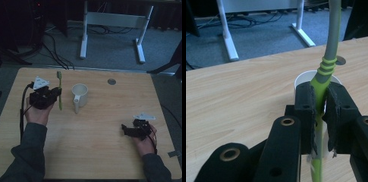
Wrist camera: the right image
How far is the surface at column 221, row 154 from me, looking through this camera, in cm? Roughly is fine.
Estimated at 6 cm.
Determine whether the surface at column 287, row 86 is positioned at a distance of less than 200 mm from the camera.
Nope.
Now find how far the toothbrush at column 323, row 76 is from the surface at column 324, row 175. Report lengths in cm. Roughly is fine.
That's roughly 21 cm.
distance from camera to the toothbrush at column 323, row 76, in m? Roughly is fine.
About 0.09 m.
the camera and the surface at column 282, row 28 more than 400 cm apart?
Nope.
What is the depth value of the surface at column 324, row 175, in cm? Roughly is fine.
That's 25 cm.
